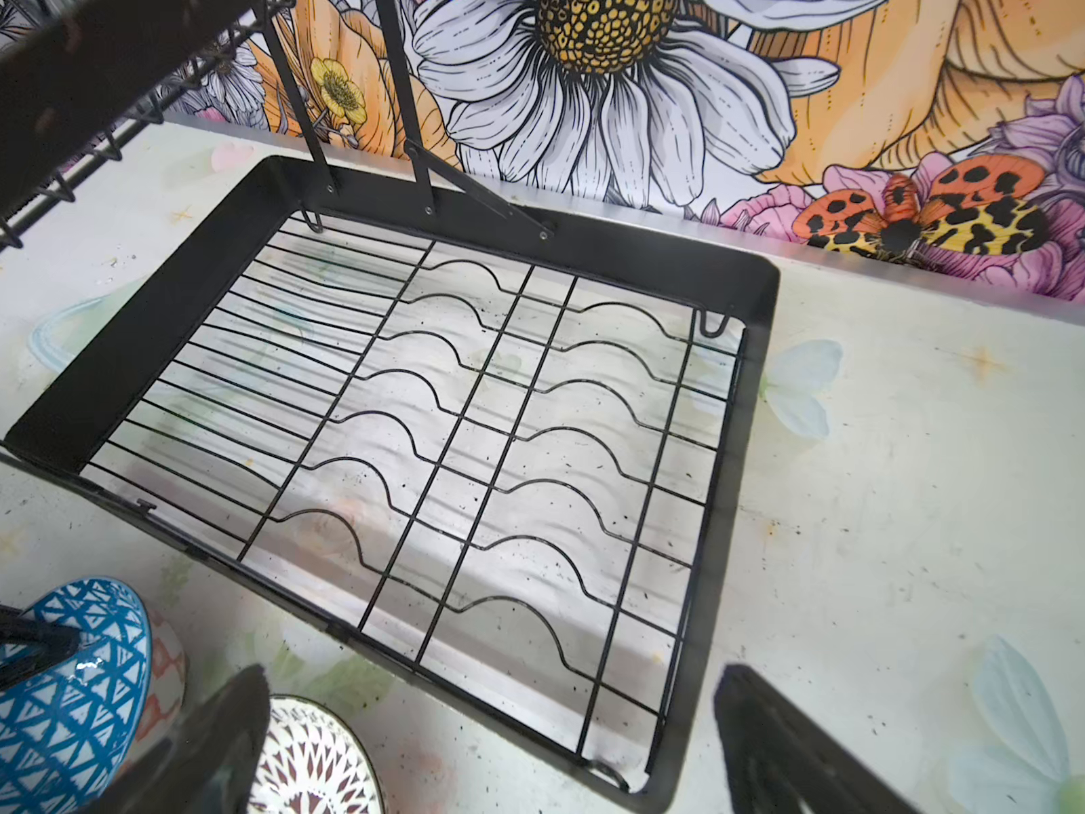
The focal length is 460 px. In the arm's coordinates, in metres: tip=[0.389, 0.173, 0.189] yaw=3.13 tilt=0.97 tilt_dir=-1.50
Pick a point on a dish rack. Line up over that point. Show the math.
Dish rack: at (527, 493)
Spot straight below the gripper: (527, 695)
Error right in the picture ≈ 0.004 m
Error up in the picture ≈ 0.104 m
Picture right, in the arm's axes = (cos(yaw), sin(yaw)) = (cos(3.13), sin(3.13)) = (-1.000, 0.012)
Picture up, in the arm's axes = (-sin(yaw), cos(yaw)) = (-0.012, -1.000)
Move = error right · picture right + error up · picture up = 0.004 · (-1.000, 0.012) + 0.104 · (-0.012, -1.000) = (-0.005, -0.104) m
Target = tip + move = (0.389, 0.173) + (-0.005, -0.104) = (0.384, 0.069) m
Length of the move = √((-0.005)² + (-0.104)²) = 0.104 m
Lined up already (within 0.02 m)? 0.104 ≥ 0.02, so no
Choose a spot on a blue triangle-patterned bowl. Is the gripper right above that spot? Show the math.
Blue triangle-patterned bowl: at (34, 750)
Spot straight below the gripper: (527, 695)
Error right in the picture ≈ -0.248 m
Error up in the picture ≈ -0.021 m
Picture right, in the arm's axes = (cos(yaw), sin(yaw)) = (cos(3.13), sin(3.13)) = (-1.000, 0.012)
Picture up, in the arm's axes = (-sin(yaw), cos(yaw)) = (-0.012, -1.000)
Move = error right · picture right + error up · picture up = -0.248 · (-1.000, 0.012) + (-0.021) · (-0.012, -1.000) = (0.248, 0.018) m
Target = tip + move = (0.389, 0.173) + (0.248, 0.018) = (0.637, 0.191) m
Length of the move = √(0.248² + 0.018²) = 0.249 m
Lined up (within 0.02 m)? 0.249 ≥ 0.02, so no
